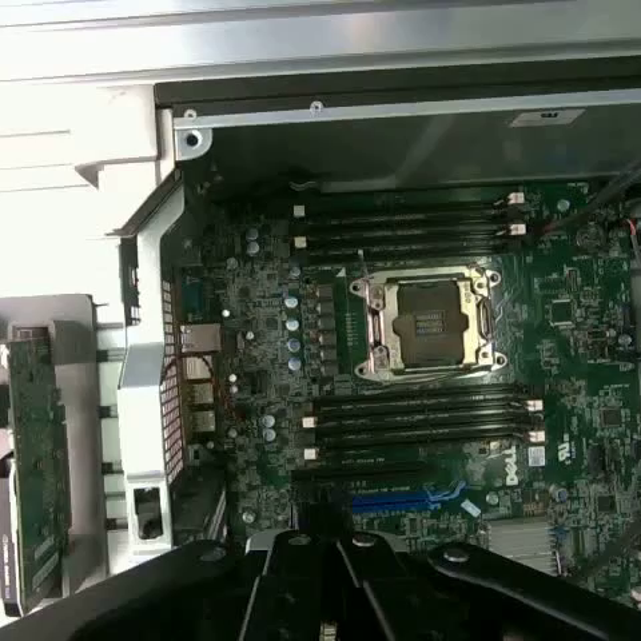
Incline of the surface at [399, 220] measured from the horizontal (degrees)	2
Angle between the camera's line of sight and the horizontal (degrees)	86
